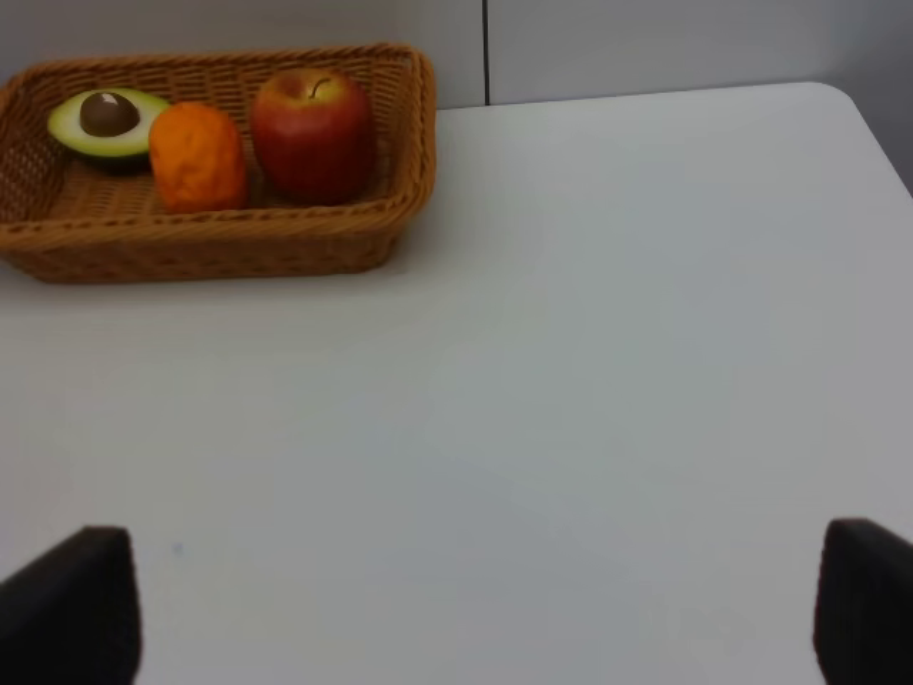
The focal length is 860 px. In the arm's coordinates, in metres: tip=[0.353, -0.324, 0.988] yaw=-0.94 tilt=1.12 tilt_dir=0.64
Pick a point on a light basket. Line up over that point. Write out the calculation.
Light basket: at (216, 243)
Spot straight below the gripper: below the image
Gap right in the image ~ -0.148 m
Gap up in the image ~ 0.327 m
Image right, in the arm's axes = (cos(yaw), sin(yaw)) = (cos(-0.94), sin(-0.94)) = (0.590, -0.808)
Image up, in the arm's axes = (-sin(yaw), cos(yaw)) = (0.808, 0.590)
Move = gap right * image right + gap up * image up = -0.148 * (0.590, -0.808) + 0.327 * (0.808, 0.590) = (0.177, 0.313) m
Goal = tip + move = (0.353, -0.324) + (0.177, 0.313) = (0.530, -0.011) m
Length of the move = sqrt(0.177**2 + 0.313**2) = 0.360 m
Lined up to begin with (within 0.02 m)? 0.360 >= 0.02, so no
